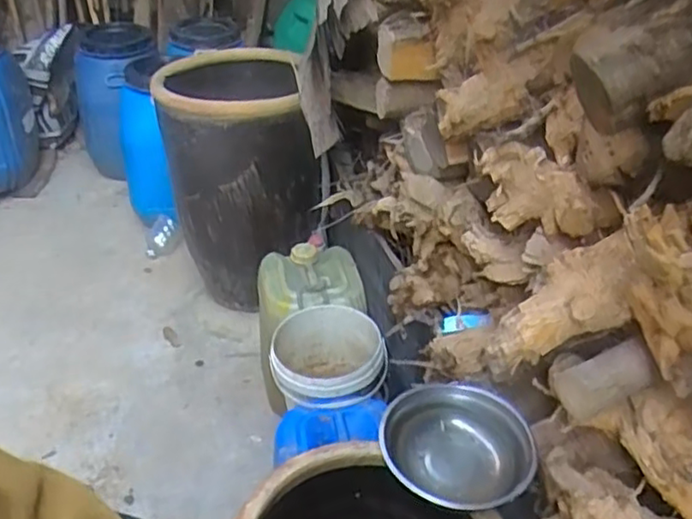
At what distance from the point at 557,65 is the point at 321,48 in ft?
1.926

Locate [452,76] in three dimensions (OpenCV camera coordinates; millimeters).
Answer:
(183, -314, 1144)

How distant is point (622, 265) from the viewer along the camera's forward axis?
0.732 m

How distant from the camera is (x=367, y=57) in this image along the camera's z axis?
1.380m

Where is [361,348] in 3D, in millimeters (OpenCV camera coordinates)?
(35, 200, 1496)

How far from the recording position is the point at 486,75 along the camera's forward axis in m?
0.947

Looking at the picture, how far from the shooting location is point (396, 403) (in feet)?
3.074

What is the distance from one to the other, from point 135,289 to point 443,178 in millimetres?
1377

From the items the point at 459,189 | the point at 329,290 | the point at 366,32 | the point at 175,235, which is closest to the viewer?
the point at 459,189

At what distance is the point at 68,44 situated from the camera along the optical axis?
2.541m

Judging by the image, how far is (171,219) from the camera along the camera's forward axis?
7.269ft

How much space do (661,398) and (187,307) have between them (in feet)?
5.120

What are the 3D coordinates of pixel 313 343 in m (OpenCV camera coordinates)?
(-0.073, 0.187, 1.469)

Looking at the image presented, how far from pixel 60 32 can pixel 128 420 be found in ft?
5.304

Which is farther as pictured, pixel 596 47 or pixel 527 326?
pixel 527 326

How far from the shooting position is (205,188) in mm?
1749

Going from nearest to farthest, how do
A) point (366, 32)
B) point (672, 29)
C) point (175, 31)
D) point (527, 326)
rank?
point (672, 29) → point (527, 326) → point (366, 32) → point (175, 31)

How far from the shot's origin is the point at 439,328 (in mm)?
1143

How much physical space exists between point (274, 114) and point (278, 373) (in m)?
0.618

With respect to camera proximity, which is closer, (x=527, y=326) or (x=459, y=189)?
(x=527, y=326)

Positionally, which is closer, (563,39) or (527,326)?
(527,326)

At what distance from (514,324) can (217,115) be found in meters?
1.031

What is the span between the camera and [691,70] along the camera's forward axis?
0.597m
